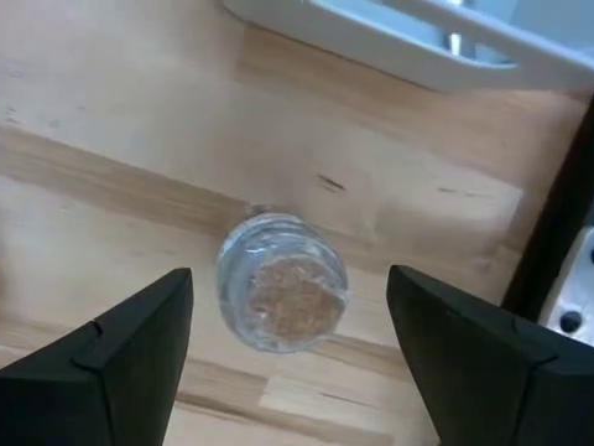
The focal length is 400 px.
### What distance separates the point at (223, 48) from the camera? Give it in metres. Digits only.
0.153

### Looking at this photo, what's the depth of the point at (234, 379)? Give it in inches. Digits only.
7.1

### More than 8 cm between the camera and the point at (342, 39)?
Yes

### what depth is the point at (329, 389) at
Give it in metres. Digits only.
0.191

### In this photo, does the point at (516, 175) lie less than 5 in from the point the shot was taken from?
No

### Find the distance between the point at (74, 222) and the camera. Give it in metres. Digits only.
0.153

